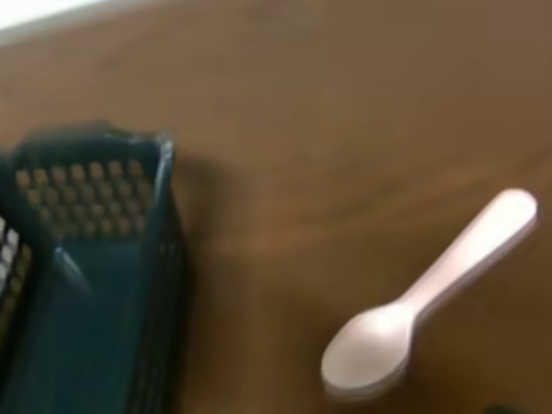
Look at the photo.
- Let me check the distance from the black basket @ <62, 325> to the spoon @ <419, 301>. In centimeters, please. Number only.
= 20.6
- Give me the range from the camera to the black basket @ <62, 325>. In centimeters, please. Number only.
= 32.1
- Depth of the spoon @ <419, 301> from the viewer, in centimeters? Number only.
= 29.9
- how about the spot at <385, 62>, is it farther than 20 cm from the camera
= Yes
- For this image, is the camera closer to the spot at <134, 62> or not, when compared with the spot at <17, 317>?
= No
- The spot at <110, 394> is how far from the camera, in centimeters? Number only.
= 28.7
